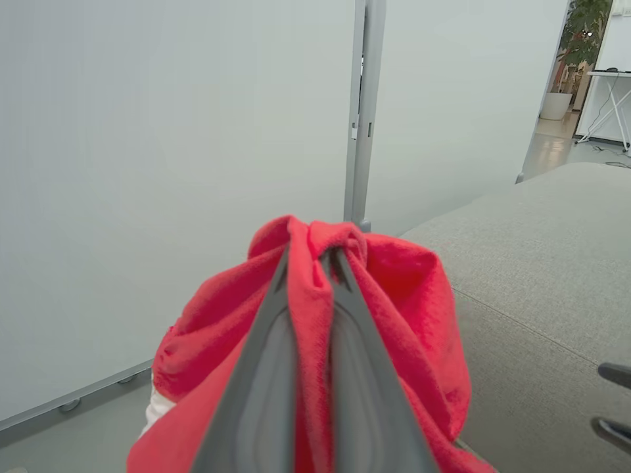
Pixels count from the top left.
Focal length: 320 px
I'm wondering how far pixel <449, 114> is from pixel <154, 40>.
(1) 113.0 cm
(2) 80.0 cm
(2)

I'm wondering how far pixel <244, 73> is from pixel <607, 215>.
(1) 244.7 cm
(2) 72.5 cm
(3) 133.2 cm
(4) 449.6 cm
(2)

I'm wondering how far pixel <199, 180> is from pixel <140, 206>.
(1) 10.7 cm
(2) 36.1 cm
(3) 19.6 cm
(1)

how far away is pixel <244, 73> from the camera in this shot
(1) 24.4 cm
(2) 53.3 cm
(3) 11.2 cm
(2)

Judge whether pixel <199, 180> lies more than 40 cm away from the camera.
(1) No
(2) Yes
(2)

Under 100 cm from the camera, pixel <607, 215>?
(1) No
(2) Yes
(2)

